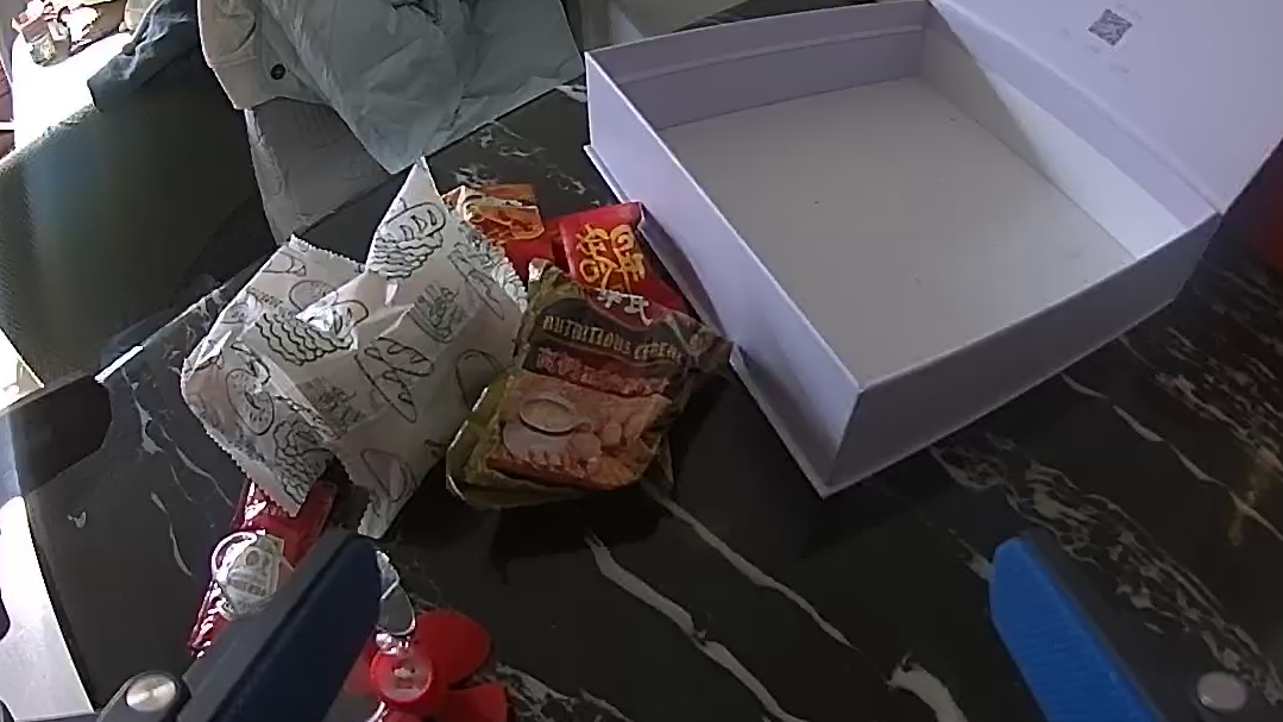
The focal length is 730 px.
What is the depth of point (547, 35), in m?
0.889
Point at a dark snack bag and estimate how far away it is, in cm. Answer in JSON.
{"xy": [587, 399], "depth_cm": 23.3}
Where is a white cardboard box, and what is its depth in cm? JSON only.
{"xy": [918, 205], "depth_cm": 34.6}
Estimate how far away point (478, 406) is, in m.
0.227
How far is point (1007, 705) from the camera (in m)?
0.191
